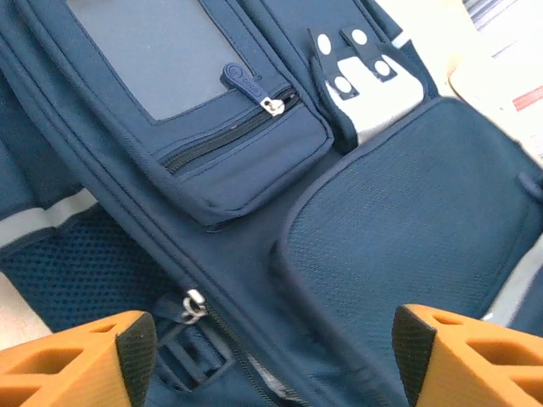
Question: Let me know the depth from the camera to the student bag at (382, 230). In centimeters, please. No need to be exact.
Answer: 18 centimeters

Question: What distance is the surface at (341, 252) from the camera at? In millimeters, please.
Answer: 157 millimeters

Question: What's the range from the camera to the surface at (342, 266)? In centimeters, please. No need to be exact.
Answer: 16 centimeters

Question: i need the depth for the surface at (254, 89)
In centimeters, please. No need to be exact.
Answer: 20 centimeters

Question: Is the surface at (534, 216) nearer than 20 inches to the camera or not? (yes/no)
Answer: Yes

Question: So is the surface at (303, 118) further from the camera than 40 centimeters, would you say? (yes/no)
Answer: No

